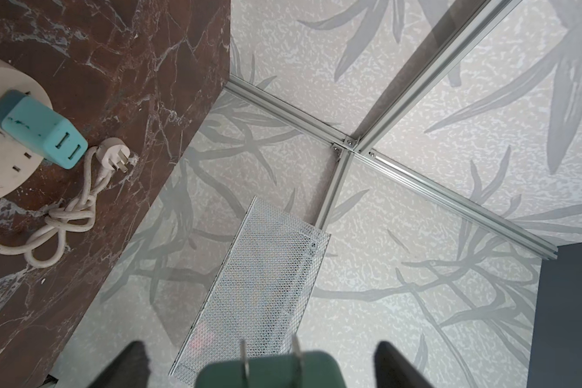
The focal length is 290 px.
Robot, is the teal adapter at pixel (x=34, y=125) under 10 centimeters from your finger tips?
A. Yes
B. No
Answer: B.
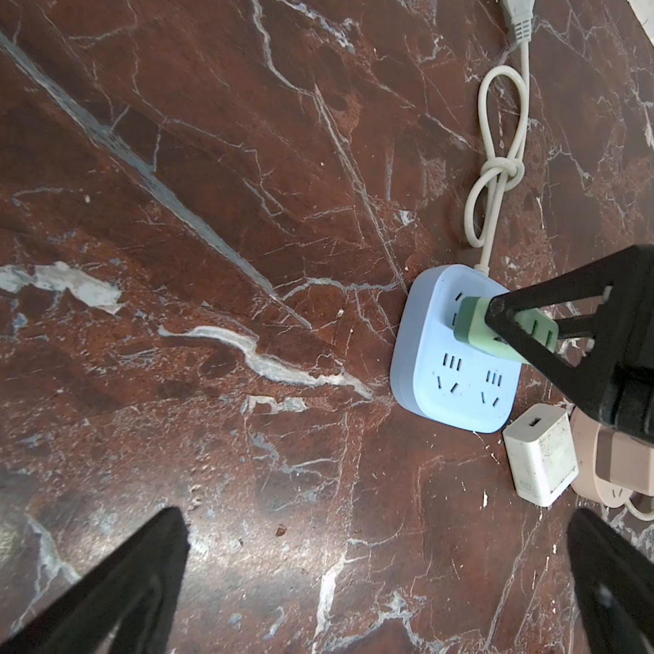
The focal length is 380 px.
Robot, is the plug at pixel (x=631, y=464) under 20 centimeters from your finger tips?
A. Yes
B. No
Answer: B.
